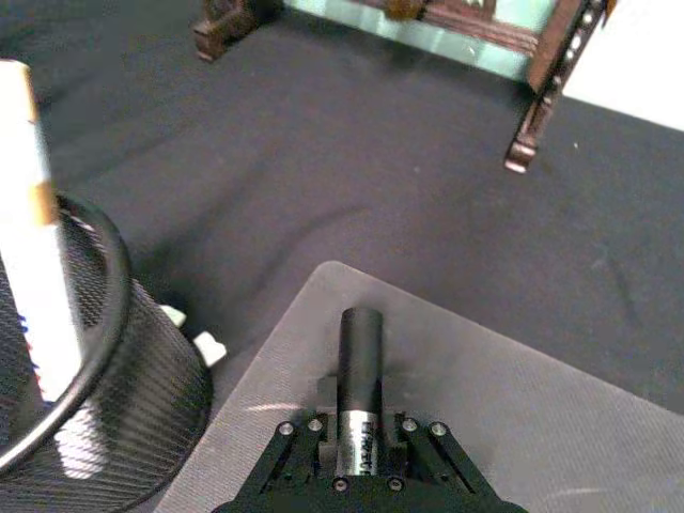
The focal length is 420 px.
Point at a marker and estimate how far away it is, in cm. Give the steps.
Location: (361, 369)
Edge pixels: (337, 391), (380, 392)
Size in the image = √((380 - 337)² + (392 - 391)²) = 43 px
True size ≈ 1.6 cm
Depth = focal length · true size / size in the image = 420 · 1.6 / 43 = 15.6 cm
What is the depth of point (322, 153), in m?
0.275
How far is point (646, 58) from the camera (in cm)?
27.1
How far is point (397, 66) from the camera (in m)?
0.330
